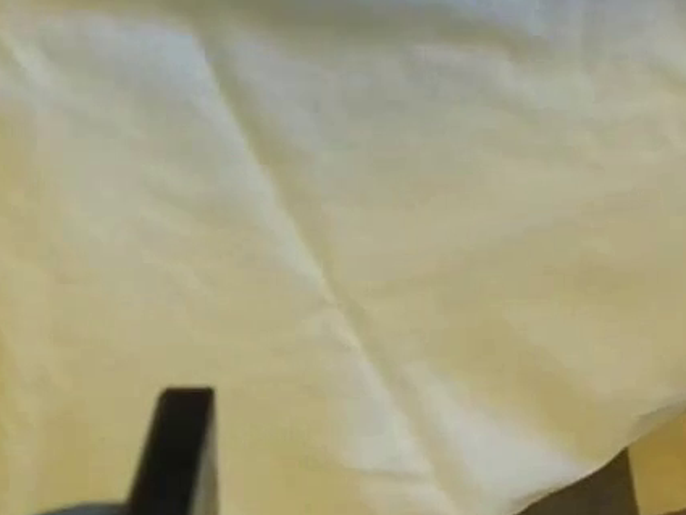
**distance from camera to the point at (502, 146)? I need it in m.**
Approximately 0.338 meters

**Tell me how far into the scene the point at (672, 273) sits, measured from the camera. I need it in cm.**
Approximately 35.9 centimeters

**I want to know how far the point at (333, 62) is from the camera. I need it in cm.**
Approximately 32.6 centimeters

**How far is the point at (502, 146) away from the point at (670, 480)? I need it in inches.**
Approximately 11.4 inches

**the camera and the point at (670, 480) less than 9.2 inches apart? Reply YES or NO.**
NO

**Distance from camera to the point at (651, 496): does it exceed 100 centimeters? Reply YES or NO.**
NO

